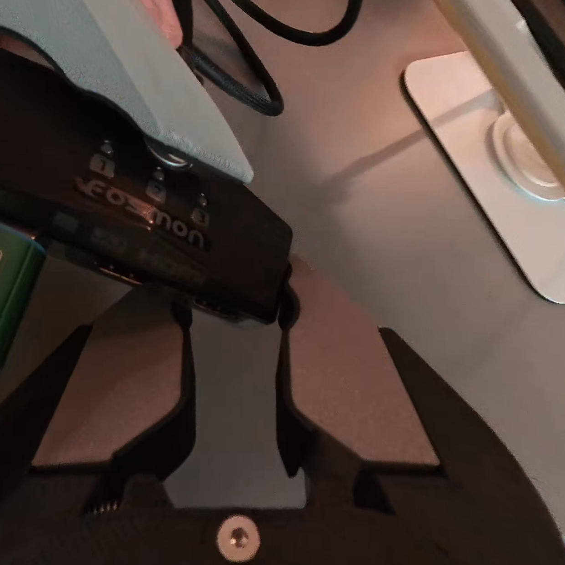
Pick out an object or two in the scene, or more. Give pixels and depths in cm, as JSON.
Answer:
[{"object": "table", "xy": [391, 181], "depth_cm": 27.6}]

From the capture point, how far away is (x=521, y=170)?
1.062 feet

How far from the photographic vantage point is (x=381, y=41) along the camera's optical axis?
1.064ft

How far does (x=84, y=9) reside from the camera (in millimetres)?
69

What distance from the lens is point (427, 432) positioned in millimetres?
72

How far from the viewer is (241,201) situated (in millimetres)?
104

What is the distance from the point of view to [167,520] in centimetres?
4.9

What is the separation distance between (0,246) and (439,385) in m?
0.09

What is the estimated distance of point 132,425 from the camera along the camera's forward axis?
65 millimetres

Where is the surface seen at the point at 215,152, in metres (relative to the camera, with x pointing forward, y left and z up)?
(0.089, 0.018, 0.032)

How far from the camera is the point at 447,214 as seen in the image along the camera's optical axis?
28.8 centimetres

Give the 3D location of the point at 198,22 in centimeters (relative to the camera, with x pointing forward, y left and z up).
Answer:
(24.9, 6.1, 17.9)
